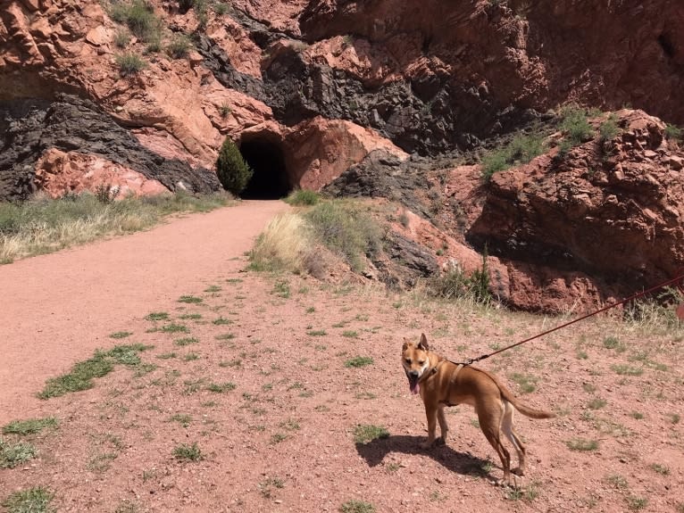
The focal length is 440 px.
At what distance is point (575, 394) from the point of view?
195 inches

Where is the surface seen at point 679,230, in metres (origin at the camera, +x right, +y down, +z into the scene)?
(10.63, -0.81, 13.87)

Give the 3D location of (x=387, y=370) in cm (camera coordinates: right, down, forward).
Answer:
(56, 141, 545)

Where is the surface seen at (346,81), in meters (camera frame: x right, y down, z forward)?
(0.25, -9.01, 22.69)

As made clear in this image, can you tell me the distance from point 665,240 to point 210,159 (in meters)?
17.9

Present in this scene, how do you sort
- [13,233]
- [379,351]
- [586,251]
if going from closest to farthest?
[379,351]
[13,233]
[586,251]

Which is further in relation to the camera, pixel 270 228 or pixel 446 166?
pixel 446 166

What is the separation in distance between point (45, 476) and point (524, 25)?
2241cm

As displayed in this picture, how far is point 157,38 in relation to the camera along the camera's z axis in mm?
19891

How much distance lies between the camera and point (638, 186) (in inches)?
548

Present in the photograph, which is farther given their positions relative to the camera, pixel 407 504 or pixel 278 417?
pixel 278 417

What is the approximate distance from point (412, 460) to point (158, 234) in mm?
11070

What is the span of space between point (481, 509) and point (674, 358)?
4.75 m

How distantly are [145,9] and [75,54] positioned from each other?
186 inches

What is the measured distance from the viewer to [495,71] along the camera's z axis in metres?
20.1

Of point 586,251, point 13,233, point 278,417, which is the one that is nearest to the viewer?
point 278,417

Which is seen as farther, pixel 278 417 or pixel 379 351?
pixel 379 351

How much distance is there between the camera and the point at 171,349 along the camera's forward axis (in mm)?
5816

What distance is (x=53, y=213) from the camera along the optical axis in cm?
1287

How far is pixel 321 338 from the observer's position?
638 cm

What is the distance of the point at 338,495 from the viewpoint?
126 inches

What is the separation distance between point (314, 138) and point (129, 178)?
920cm

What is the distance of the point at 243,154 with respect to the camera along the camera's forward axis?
26.7 meters
